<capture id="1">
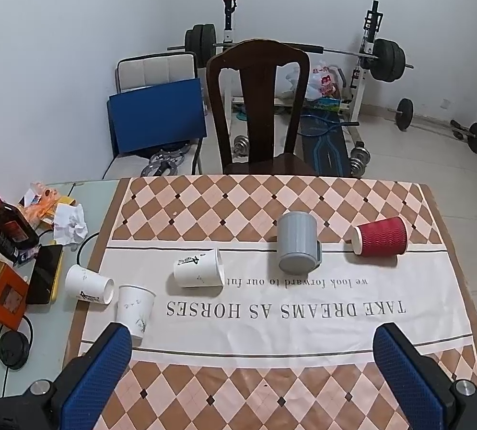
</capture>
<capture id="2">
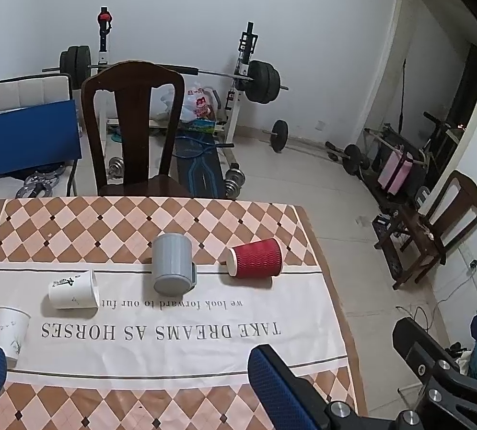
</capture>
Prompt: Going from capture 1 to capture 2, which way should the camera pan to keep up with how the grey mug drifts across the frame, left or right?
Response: left

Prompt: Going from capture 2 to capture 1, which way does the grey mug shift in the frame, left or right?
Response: right

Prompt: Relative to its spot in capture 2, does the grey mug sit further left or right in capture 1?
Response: right

